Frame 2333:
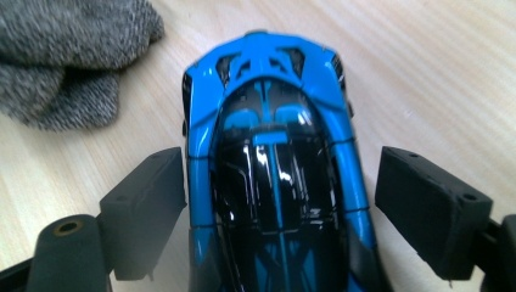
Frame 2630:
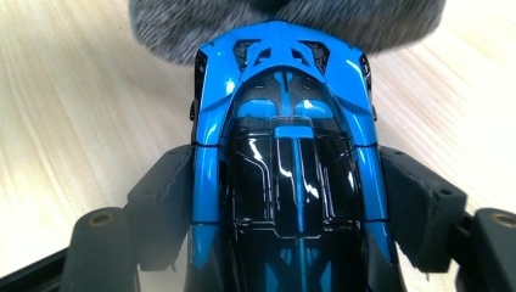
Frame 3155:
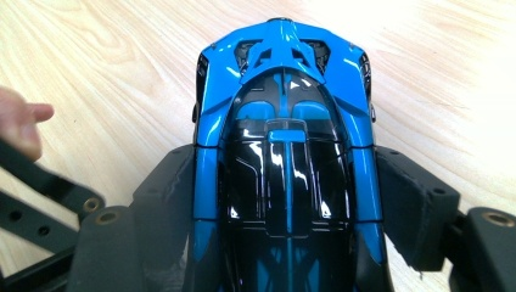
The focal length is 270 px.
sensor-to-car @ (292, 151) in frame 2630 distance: 77 millimeters
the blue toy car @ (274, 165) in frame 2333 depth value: 73 millimeters
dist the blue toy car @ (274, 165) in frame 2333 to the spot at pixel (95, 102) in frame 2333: 105 millimeters
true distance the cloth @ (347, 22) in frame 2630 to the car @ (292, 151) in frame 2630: 73 millimeters
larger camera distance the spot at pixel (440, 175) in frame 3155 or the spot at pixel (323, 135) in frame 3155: the spot at pixel (440, 175) in frame 3155
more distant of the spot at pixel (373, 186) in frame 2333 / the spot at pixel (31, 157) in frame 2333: the spot at pixel (31, 157) in frame 2333
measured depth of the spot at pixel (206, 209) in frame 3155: 79 millimeters
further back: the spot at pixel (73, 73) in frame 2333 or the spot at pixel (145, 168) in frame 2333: the spot at pixel (73, 73) in frame 2333
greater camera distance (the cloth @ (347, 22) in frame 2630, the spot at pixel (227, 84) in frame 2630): the cloth @ (347, 22) in frame 2630
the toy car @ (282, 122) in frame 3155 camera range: 83 millimeters
